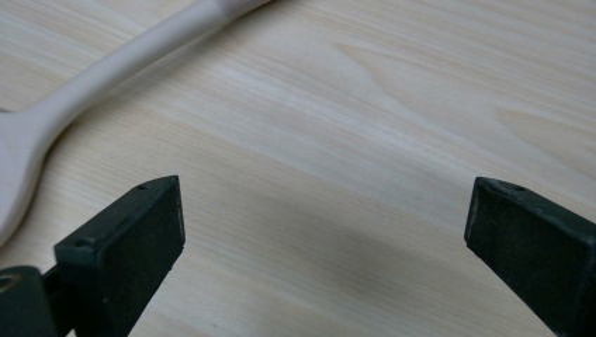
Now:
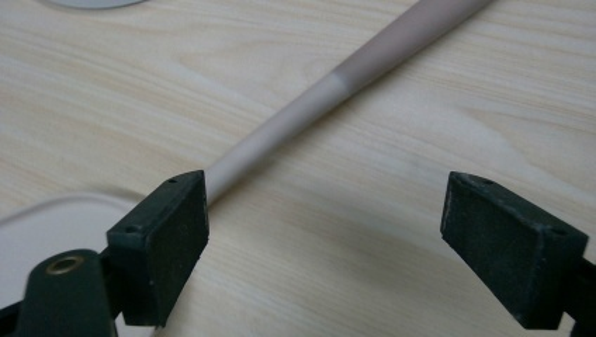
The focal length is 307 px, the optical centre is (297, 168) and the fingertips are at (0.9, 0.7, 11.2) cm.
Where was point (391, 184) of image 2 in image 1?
[264, 107]
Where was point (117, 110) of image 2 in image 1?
out of view
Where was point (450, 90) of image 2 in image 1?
[325, 27]
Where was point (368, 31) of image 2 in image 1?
out of view
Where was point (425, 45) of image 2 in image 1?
out of view
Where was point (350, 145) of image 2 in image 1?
[229, 71]
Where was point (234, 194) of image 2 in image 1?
[105, 111]
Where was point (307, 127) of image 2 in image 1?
[189, 52]
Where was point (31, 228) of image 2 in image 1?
out of view
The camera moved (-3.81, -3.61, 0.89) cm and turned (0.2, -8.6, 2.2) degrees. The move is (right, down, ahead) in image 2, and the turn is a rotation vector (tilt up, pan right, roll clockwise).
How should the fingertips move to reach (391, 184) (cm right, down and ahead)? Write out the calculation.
Same point in image 1: (264, 107)
Lens distortion: small
With the camera's turn undone = (264, 107) rotated by (-0.2, 8.6, -2.2) degrees = (308, 109)
Parallax in x = 308 - 391 = -83 px
Pixels from centre = 308 - 297 = 11 px
Depth = (focal length · move right - pixels from centre · move ahead) / parallax = (307 · (-3.81) - 11 · 0.89) / (-83) = (-1169.67 - 9.79) / (-83) = -1179.46 / (-83) = 14.2 cm
Right of the camera = (x - centre x) · depth / focal length = (391 - 297) · 14.2 / 307 = 4.3 cm
Down from the camera = (y - centre y) · depth / focal length = (184 - 168) · 14.2 / 307 = 0.7 cm
Offset = (right, down, depth) - fingertips = (4.3, 0.7, 14.2) - (0.9, 0.7, 11.2) = (3.4, 0.0, 3.0) cm
Between the fingers? no
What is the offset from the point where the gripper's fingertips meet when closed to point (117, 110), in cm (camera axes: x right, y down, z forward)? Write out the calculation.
Same point in image 1: out of view, so can't triangulate
Estimated depth ≈ 17.4 cm
Right of the camera = (x - centre x) · depth / focal length = (117 - 297) · 17.4 / 307 = -10.2 cm
Down from the camera = (y - centre y) · depth / focal length = (110 - 168) · 17.4 / 307 = -3.3 cm
Offset = (right, down, depth) - fingertips = (-10.2, -3.3, 17.4) - (0.9, 0.7, 11.2) = (-11.1, -4.0, 6.2) cm
Between the fingers? no
